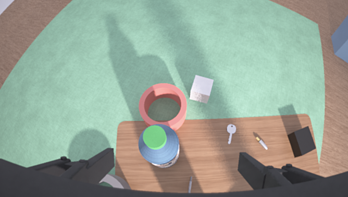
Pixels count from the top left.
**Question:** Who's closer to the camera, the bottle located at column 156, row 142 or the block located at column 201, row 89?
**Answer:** That would be the bottle.

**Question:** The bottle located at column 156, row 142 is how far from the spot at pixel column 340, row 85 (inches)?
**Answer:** 83.3in or so.

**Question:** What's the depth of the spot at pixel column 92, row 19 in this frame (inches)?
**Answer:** Its depth is about 22.4in.

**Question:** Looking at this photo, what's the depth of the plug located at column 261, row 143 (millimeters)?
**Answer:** That's 362mm.

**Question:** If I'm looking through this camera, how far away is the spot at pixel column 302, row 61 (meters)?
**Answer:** It's about 0.469m away.

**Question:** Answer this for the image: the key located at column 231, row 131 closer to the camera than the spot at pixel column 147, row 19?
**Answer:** yes

